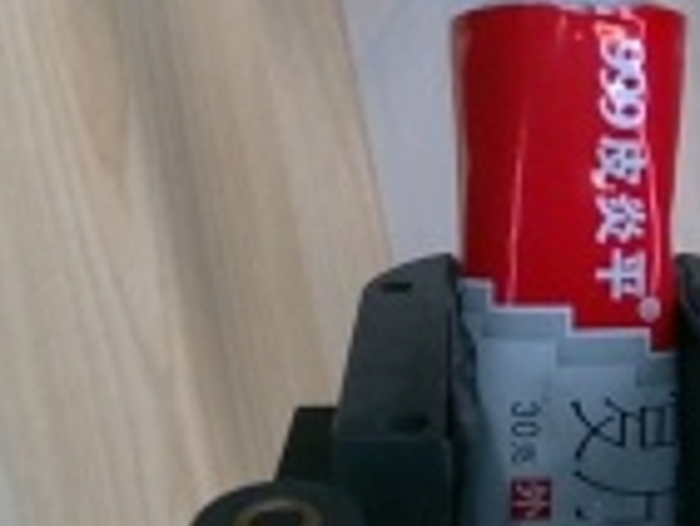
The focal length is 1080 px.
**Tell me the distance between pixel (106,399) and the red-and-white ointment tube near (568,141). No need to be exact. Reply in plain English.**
Measured point to point, pixel (106,399) and the red-and-white ointment tube near (568,141) are 19 centimetres apart.

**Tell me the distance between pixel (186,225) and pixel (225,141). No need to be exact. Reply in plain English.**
Measured point to point, pixel (186,225) and pixel (225,141) are 2 centimetres apart.

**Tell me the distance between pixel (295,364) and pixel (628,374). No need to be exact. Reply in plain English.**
Measured point to point, pixel (295,364) and pixel (628,374) are 18 centimetres apart.

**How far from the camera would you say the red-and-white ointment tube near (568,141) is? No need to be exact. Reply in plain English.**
The distance between the lens and the red-and-white ointment tube near (568,141) is 9 centimetres.

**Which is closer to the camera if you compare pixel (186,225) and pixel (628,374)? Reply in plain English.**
Out of pixel (186,225) and pixel (628,374), closest to the camera is pixel (628,374).

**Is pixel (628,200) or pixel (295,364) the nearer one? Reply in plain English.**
From the camera's viewpoint, the closer of pixel (628,200) and pixel (295,364) is pixel (628,200).

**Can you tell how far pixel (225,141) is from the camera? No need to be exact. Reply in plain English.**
The camera sees pixel (225,141) at a depth of 27 centimetres.

